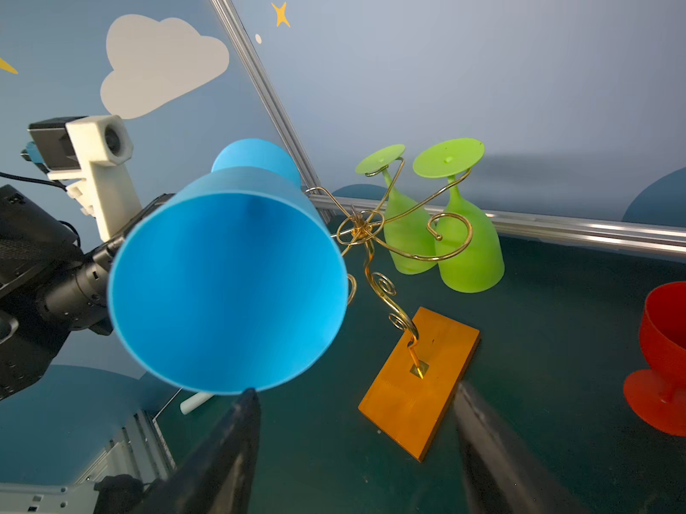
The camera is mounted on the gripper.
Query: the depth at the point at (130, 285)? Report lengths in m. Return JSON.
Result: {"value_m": 0.108}
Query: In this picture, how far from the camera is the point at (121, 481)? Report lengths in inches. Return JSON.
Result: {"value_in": 18.2}
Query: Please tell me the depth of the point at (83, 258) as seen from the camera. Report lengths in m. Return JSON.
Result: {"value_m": 0.261}
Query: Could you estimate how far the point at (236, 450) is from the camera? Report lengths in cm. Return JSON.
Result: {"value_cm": 8.1}
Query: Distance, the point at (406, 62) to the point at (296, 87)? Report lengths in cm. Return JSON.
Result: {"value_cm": 33.4}
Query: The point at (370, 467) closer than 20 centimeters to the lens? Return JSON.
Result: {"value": false}
